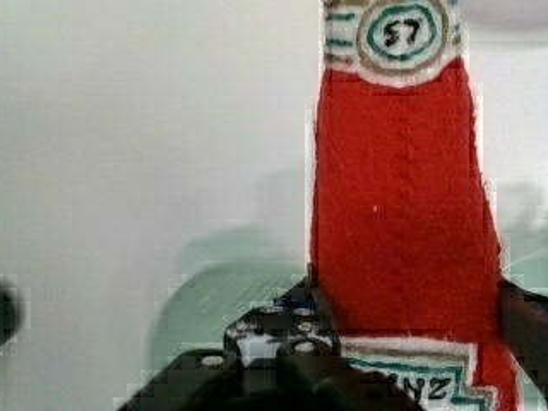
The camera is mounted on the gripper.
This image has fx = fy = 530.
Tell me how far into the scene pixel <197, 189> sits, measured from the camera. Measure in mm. Approx. 438 millimeters
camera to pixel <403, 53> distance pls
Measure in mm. Approx. 142 millimeters
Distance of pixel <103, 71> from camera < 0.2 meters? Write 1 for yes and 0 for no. 0
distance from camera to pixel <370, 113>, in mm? Approx. 140 millimeters
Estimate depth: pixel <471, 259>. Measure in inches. Approx. 5.4 inches
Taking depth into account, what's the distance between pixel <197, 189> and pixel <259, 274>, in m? Approx. 0.086 meters
